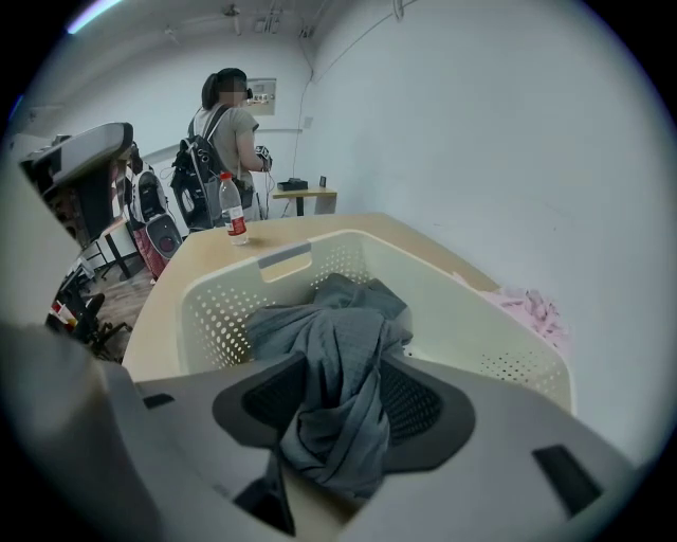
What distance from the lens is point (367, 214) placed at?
88.5 centimetres

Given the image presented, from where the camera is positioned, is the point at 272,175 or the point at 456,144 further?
the point at 272,175

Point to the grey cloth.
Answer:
(340,348)

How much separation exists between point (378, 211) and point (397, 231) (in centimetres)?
39.2

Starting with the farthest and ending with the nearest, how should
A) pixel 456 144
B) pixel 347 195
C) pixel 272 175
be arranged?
pixel 272 175 → pixel 347 195 → pixel 456 144

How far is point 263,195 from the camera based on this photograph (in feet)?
7.422

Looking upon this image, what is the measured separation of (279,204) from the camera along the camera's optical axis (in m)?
2.431

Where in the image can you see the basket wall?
(211, 308)

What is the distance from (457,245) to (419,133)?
0.567 meters

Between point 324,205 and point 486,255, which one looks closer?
point 486,255

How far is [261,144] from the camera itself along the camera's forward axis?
1.811 m

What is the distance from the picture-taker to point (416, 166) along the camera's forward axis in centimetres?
67.2

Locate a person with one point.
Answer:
(229, 123)

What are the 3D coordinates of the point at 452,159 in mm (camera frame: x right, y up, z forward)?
(460, 466, 501)

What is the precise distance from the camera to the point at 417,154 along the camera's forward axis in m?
0.640

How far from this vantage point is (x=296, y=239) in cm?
55.3

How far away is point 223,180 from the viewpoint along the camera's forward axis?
0.373m

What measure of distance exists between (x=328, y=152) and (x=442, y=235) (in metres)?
1.551

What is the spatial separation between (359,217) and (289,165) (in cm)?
213.8

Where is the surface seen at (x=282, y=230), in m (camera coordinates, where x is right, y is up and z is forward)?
(-0.235, 0.169, 0.616)
